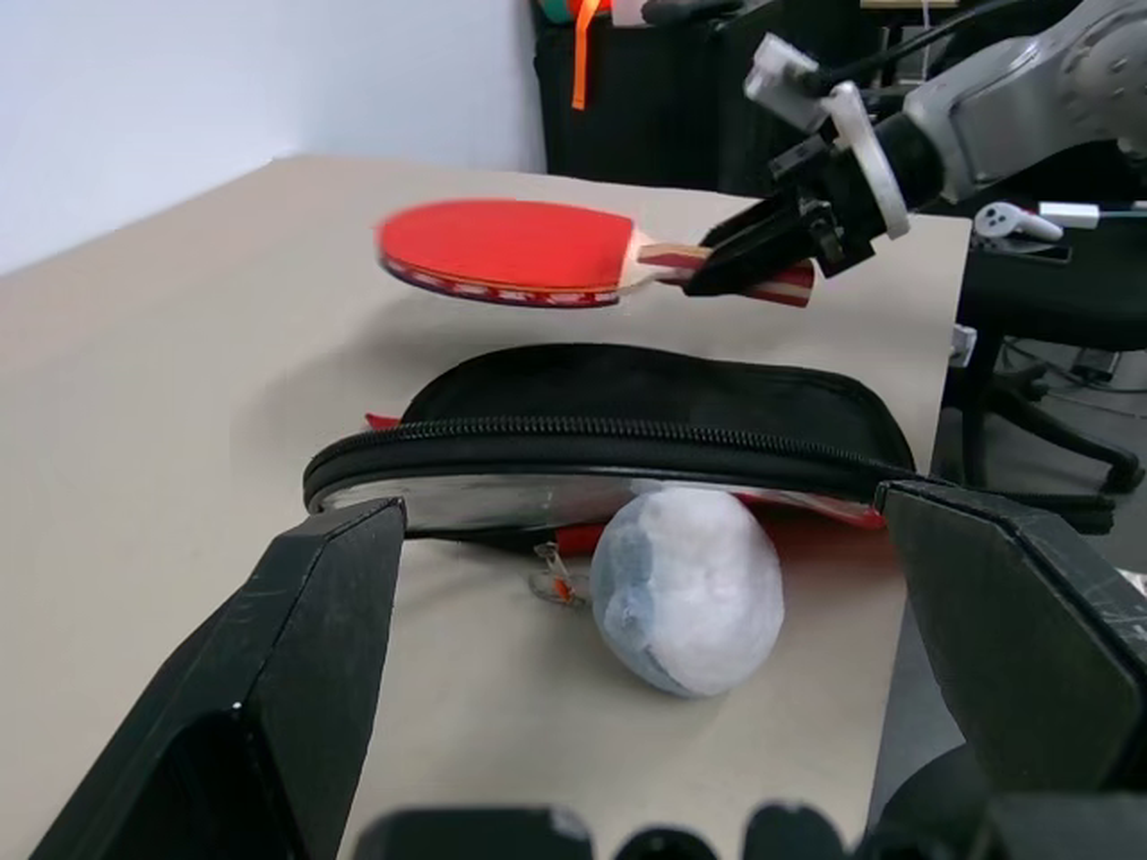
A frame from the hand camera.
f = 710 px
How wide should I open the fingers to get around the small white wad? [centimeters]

6.8 centimeters.

